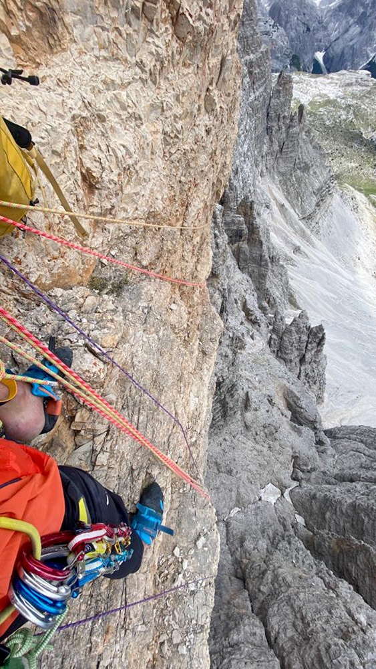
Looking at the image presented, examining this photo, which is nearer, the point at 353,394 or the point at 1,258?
the point at 1,258

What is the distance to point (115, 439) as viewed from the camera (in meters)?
3.75

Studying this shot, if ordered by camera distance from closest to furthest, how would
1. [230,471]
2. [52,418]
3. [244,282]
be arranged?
[52,418] < [230,471] < [244,282]

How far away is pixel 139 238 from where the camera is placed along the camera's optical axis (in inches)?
181

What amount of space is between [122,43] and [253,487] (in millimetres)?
11254

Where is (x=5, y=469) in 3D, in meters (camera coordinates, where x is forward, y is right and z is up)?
(1.96, -1.05, -0.77)

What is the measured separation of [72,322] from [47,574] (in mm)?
2224

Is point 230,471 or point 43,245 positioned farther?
point 230,471

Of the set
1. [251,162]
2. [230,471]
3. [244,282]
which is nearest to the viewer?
[230,471]

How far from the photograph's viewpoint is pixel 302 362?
67.8 feet

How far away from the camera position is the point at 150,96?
433 centimetres

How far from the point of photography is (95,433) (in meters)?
3.58

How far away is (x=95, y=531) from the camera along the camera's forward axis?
7.63ft

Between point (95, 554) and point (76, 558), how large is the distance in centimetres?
23

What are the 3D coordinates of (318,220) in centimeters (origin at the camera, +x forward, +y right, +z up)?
(4634, 1770, 1547)

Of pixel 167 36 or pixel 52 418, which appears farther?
pixel 167 36

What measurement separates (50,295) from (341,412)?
24.0 metres

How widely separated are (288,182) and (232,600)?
149 feet

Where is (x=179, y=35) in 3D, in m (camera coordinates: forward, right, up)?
(4.50, -0.11, 3.94)

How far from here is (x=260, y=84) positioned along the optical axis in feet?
116

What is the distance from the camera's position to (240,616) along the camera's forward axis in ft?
20.3

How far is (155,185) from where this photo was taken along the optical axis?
15.4 ft

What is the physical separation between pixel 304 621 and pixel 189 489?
11.2ft
